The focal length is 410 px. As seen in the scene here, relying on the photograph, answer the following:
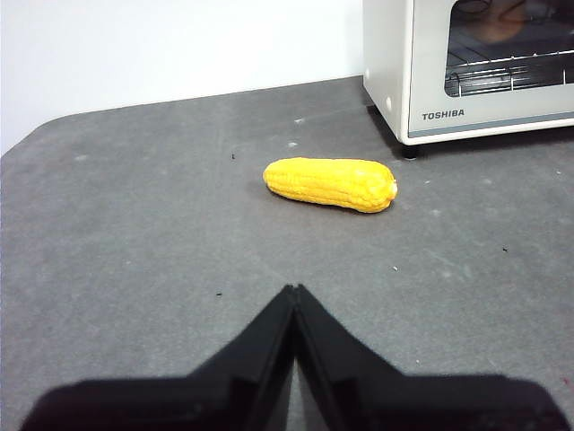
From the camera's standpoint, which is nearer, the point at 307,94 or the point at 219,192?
the point at 219,192

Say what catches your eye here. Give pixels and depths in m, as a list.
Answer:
- yellow-orange ridged elongated vegetable (331,184): 0.366 m

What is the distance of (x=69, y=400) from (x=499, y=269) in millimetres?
299

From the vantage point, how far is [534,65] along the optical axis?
379 mm

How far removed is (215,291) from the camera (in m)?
0.312

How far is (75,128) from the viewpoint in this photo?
26.64 inches

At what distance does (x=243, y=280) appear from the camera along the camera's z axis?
1.046ft

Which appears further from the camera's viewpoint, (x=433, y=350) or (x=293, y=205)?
(x=293, y=205)

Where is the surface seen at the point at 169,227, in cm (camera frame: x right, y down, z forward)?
(-12.0, 1.1, 39.4)

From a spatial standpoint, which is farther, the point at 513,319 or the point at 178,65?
the point at 178,65

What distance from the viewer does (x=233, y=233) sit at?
0.372 meters

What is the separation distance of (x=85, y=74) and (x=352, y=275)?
2.069ft

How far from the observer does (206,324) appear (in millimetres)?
286

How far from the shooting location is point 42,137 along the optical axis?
25.89 inches

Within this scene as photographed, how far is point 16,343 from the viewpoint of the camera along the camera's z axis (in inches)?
11.48

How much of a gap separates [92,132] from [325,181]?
45.7 centimetres

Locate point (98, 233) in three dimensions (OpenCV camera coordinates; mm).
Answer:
(-191, 17, 400)

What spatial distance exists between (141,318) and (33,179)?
343 mm
